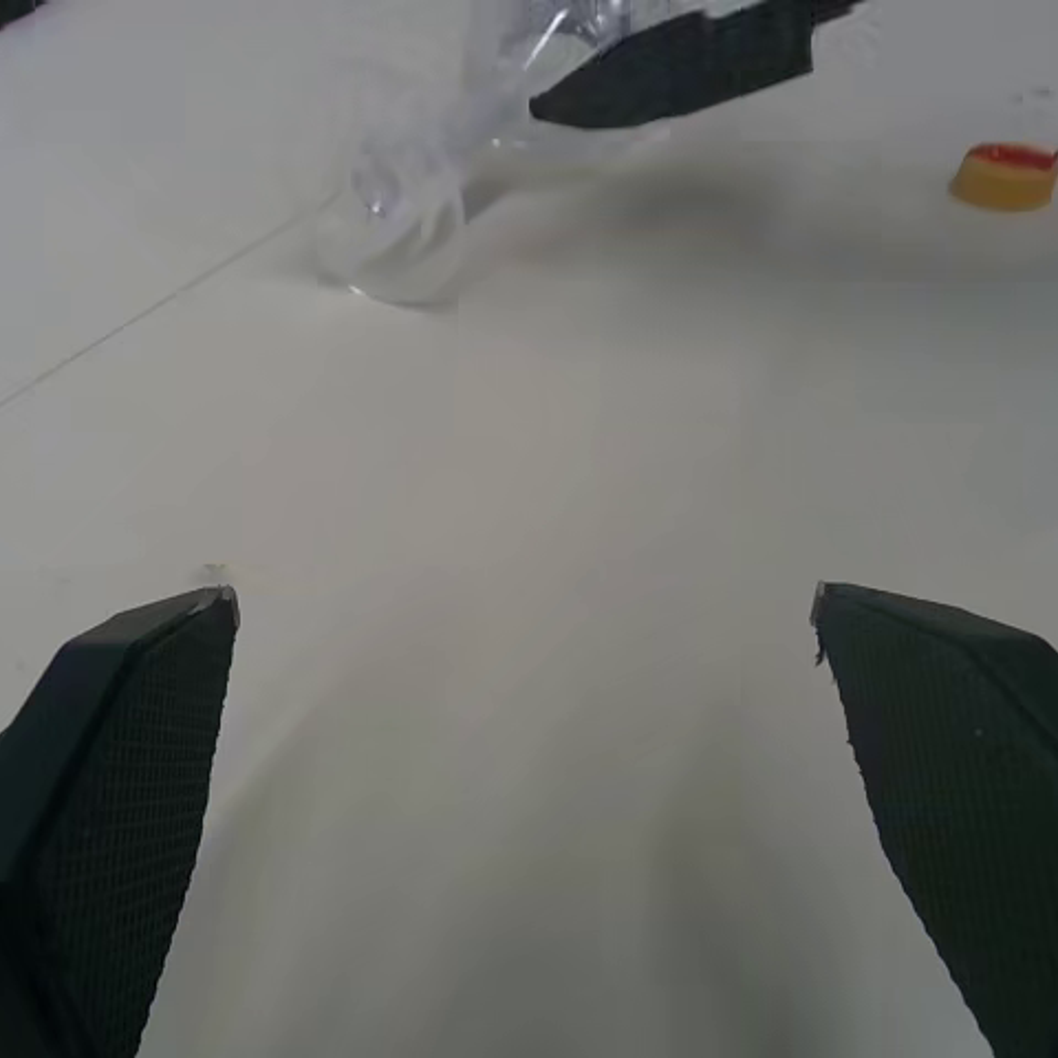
measured depth of the cap at (1006, 177) (millimeters): 291
the cap at (1006, 177) width estimate (millimeters): 22
